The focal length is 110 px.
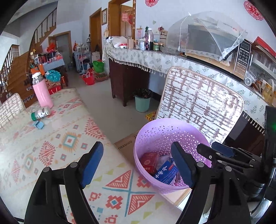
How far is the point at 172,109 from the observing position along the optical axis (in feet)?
1.777

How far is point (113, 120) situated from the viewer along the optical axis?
56.10 inches

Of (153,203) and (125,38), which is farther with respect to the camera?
(125,38)

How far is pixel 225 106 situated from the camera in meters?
0.335

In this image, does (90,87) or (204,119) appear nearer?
(204,119)

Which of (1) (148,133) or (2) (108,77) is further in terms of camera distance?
(2) (108,77)

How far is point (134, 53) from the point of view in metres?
0.976

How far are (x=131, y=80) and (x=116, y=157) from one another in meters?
1.392

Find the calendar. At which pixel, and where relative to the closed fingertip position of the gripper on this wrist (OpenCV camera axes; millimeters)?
(139, 32), offset (32, -1390, 1232)

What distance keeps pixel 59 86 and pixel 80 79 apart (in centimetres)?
85.1

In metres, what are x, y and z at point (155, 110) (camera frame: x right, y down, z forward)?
(0.273, -0.062, 1.581)

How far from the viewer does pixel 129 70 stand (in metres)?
1.352

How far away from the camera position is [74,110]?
0.370 meters

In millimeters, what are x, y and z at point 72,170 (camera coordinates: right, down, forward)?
(-51, 45, 64)

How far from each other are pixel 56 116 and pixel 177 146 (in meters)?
0.439

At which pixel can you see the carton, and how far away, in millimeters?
(126, 146), 525 millimeters

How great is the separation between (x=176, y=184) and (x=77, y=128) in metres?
0.388

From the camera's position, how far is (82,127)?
304 millimetres

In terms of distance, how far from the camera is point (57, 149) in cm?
23.1
